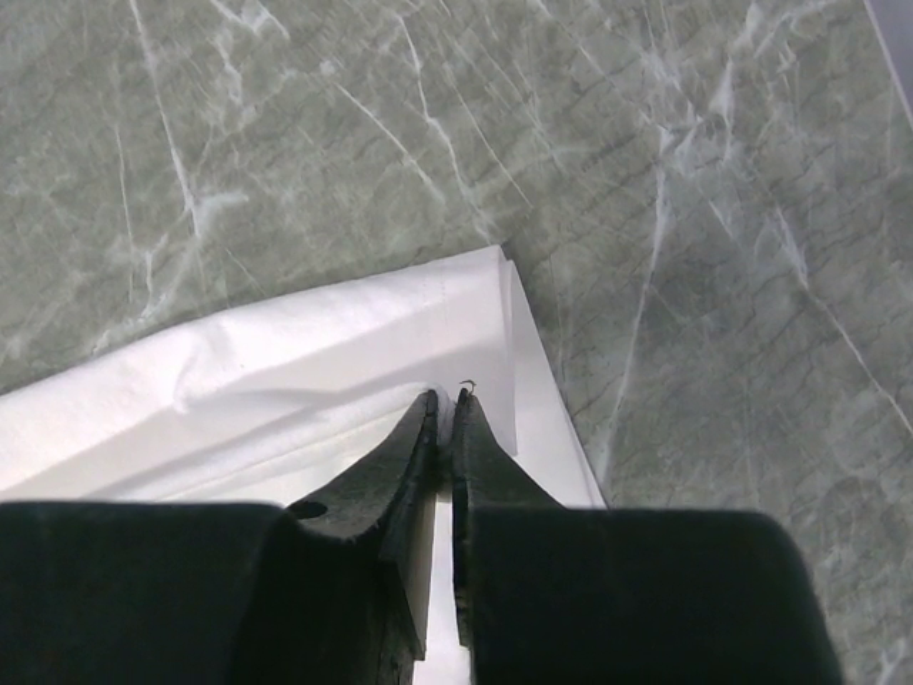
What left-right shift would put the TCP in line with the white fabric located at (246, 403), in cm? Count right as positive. -7.7
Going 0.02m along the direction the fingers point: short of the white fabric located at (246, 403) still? yes
